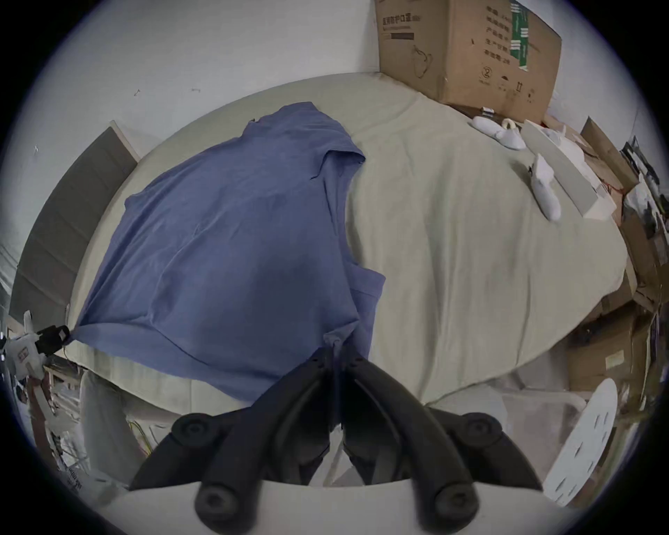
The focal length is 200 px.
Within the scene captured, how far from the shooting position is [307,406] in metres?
0.063

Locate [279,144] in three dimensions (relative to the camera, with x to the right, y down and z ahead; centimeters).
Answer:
(-9.4, -21.1, 28.8)

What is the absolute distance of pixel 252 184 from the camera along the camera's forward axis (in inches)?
9.85

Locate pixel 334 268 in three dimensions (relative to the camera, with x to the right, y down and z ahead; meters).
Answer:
(0.000, 0.000, 0.171)

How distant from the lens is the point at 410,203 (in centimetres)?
20.6

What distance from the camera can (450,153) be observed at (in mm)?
250

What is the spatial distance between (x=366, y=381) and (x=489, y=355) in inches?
5.57

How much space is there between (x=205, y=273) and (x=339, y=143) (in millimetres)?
248

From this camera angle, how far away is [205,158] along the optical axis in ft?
1.070

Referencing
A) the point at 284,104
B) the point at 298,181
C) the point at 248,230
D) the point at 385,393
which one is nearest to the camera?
the point at 385,393

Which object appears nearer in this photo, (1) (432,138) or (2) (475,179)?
(2) (475,179)

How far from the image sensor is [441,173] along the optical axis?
22.7 cm

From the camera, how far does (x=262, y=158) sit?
279mm

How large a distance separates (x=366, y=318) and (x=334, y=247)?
0.071m

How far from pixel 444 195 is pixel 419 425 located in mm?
238

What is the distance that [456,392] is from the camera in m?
0.126

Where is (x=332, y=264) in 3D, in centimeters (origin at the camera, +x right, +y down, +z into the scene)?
(-0.2, -0.3, 17.4)

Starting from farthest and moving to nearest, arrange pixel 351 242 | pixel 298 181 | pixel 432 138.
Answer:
pixel 432 138, pixel 298 181, pixel 351 242

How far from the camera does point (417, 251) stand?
178mm

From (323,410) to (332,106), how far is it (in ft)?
1.810

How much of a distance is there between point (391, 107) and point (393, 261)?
41.7 cm

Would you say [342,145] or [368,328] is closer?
[368,328]
